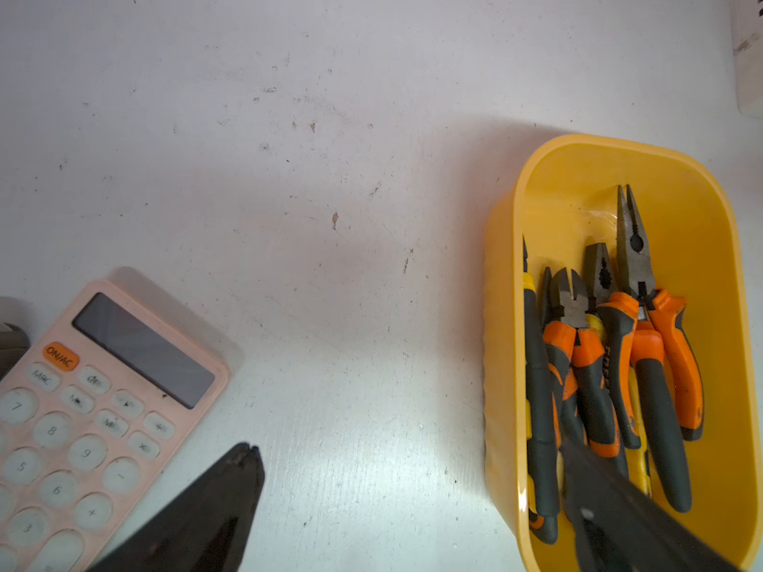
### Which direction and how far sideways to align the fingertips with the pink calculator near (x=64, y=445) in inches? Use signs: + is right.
-6.8

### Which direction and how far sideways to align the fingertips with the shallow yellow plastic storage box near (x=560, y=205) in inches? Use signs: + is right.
+4.8

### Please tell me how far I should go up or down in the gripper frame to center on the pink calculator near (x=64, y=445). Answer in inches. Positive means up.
-2.1

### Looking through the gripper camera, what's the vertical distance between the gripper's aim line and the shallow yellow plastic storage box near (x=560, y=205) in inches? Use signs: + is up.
+1.0

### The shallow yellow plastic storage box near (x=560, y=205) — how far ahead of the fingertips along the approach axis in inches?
7.3

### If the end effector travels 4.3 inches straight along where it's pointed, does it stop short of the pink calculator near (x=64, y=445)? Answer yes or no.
No.

